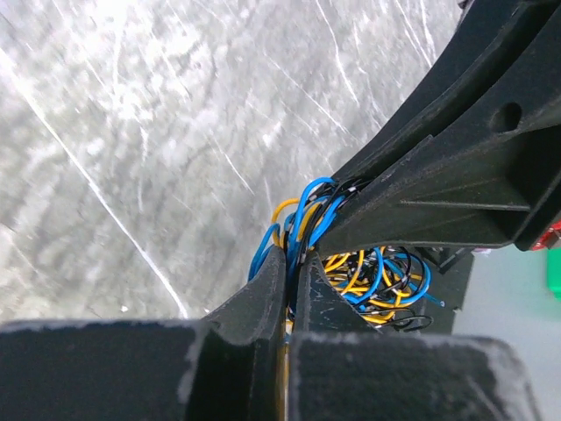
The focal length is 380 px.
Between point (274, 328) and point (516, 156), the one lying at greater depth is point (516, 156).
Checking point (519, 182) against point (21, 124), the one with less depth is point (519, 182).
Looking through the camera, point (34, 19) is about 7.6 inches away.
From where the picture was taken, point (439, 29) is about 17.0 inches away.
